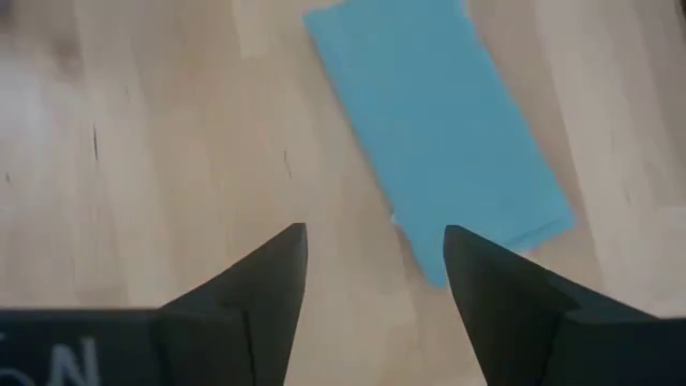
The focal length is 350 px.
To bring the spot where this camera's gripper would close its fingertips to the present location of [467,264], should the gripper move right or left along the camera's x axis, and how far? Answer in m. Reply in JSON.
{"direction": "right", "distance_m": 0.022}

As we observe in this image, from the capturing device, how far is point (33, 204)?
0.306 m

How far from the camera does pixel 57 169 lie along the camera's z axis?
30.6 cm

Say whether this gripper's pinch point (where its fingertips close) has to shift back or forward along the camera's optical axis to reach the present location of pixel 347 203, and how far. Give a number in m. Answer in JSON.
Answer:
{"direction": "forward", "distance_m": 0.167}

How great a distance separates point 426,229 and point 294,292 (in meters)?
0.166

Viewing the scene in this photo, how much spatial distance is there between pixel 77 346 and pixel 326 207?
24.4cm

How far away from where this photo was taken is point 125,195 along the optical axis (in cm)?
29.7

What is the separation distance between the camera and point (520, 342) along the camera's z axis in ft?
0.228

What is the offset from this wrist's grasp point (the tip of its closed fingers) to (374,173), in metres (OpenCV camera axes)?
(0.015, -0.033, 0.165)

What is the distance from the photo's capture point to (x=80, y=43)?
12.14 inches

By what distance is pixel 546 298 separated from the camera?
0.213ft

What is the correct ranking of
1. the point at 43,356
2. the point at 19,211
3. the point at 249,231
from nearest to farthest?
the point at 43,356 → the point at 249,231 → the point at 19,211

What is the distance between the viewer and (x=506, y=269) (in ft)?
0.253

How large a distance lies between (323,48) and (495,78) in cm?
13.2

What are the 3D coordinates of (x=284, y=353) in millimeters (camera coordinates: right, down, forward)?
(-15, 43, 93)

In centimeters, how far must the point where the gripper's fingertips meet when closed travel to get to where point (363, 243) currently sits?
16.5

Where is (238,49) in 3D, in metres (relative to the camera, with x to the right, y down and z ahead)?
(-0.087, -0.119, 0.292)

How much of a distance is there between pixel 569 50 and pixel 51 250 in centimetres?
45.5

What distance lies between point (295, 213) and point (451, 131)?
0.136 meters

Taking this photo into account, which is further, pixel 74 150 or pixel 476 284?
pixel 74 150

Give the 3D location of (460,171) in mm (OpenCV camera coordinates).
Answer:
(87, -15, 256)

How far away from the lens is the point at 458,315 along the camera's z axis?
26.3 cm

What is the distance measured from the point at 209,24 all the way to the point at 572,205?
32.5 centimetres

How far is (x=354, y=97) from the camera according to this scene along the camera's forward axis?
265mm

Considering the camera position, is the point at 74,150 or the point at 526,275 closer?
the point at 526,275

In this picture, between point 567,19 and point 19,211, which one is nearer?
point 567,19

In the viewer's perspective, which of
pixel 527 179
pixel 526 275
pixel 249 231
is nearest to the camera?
pixel 526 275
